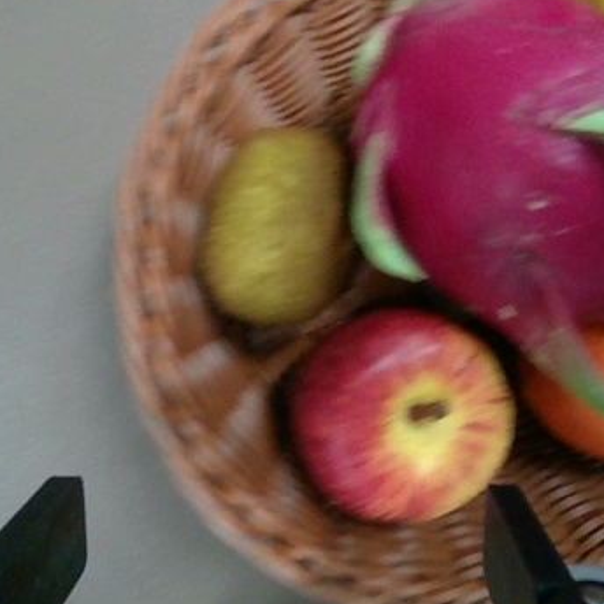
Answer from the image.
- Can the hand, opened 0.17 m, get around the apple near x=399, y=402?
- yes
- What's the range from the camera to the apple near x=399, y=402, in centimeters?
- approx. 21.2 cm
